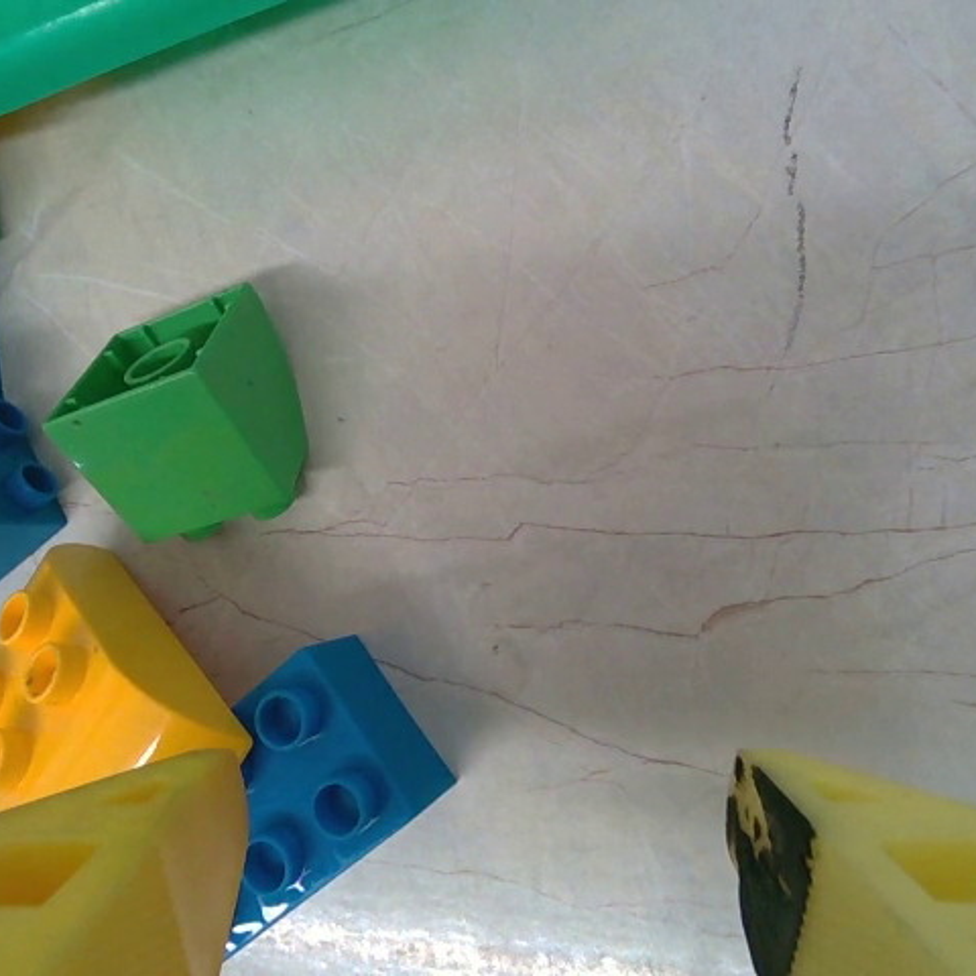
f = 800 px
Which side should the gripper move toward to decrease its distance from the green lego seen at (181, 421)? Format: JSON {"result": "left"}
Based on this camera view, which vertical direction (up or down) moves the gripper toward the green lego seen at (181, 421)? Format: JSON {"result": "up"}
